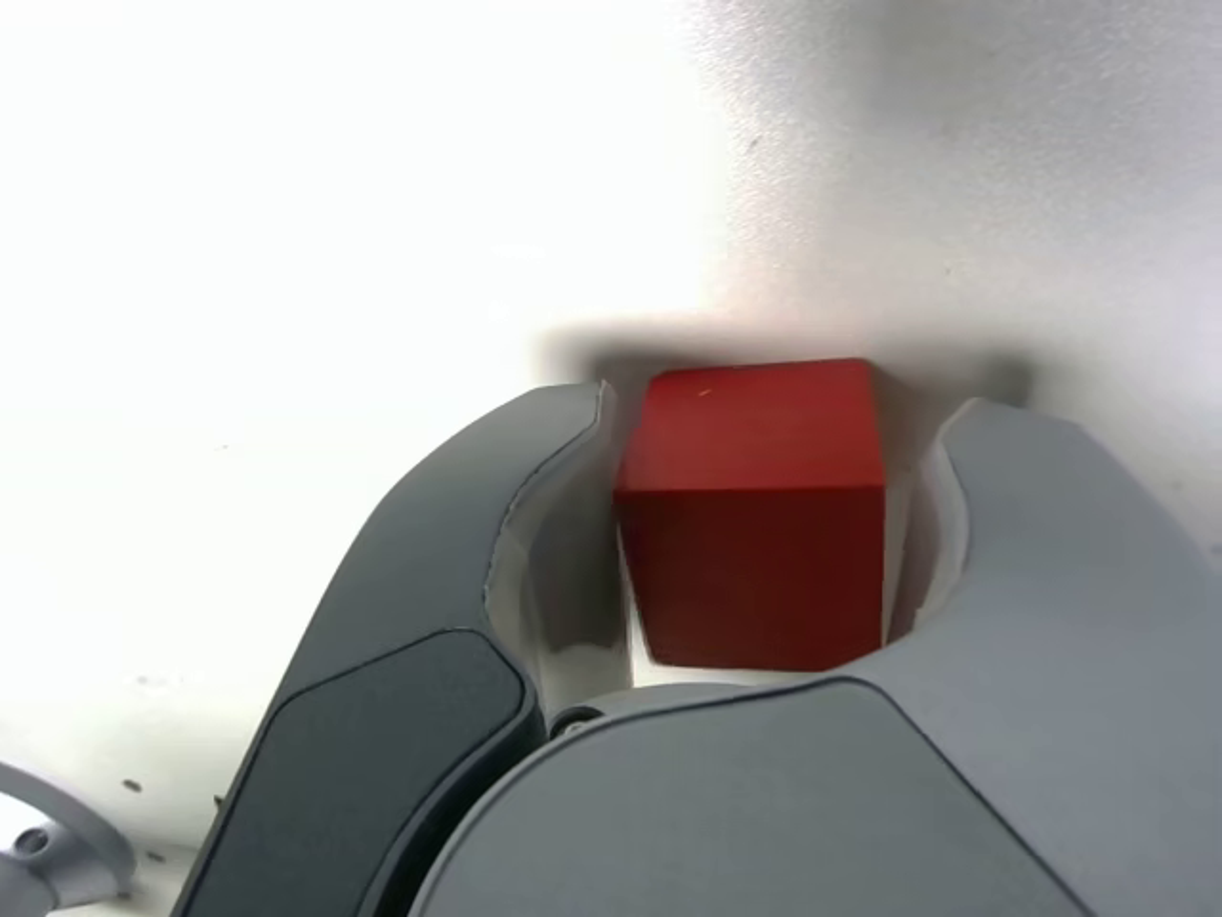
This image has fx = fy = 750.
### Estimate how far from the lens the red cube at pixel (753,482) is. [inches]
4.4 inches

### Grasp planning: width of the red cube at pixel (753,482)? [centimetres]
3.9 centimetres

